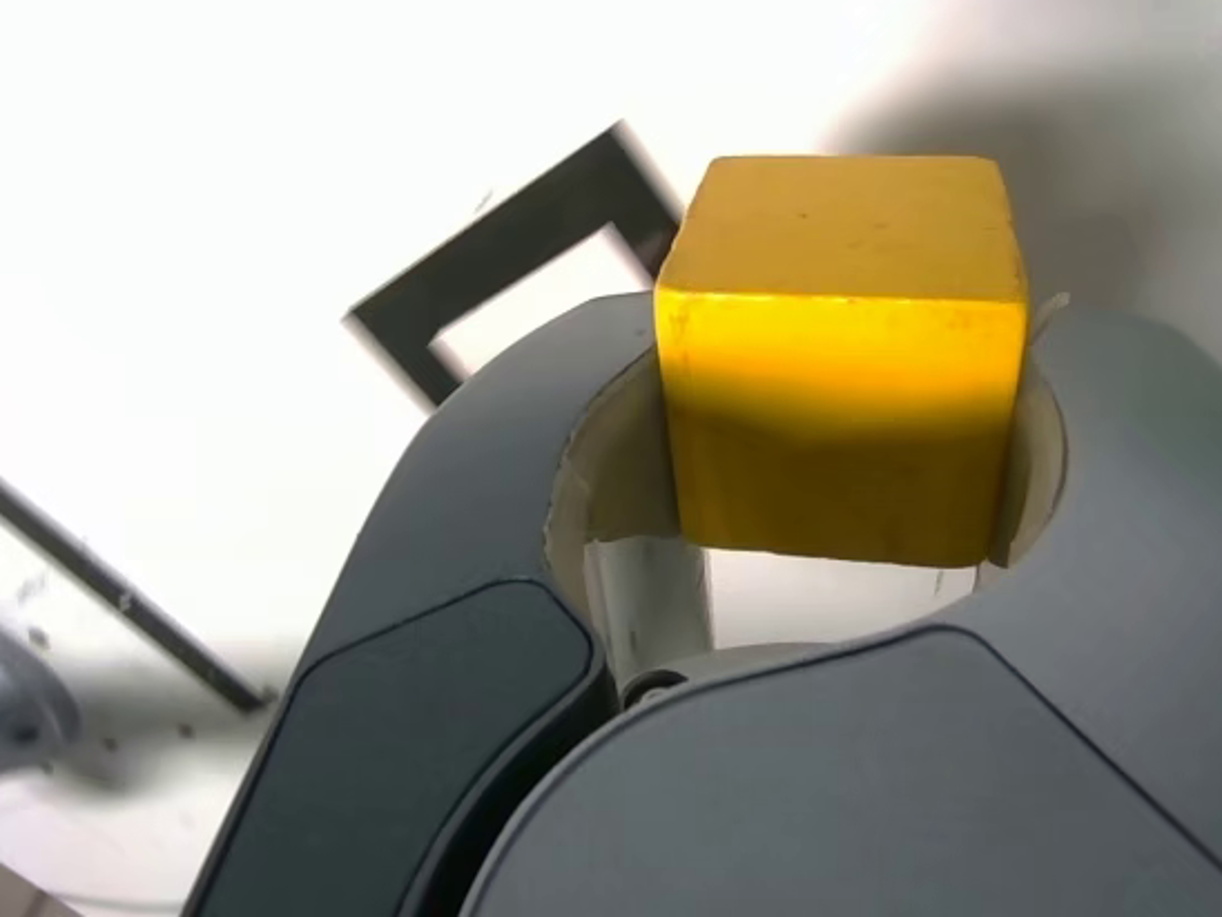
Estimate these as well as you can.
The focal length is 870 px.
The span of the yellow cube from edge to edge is 3.9 centimeters.
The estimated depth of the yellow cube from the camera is 9.3 centimeters.
